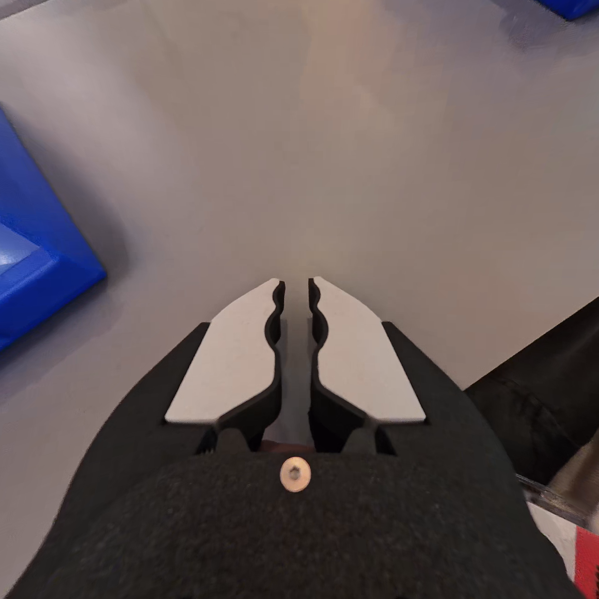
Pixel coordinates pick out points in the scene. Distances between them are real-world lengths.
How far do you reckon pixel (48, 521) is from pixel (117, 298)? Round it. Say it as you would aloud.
Thirteen centimetres.
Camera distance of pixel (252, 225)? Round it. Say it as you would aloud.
Nineteen centimetres.
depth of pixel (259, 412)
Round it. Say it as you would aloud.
Seven centimetres.
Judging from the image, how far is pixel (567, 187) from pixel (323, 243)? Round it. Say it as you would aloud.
Eighteen centimetres.
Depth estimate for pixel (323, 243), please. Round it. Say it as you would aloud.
Eighteen centimetres.
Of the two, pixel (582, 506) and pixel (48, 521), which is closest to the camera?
Pixel (48, 521).
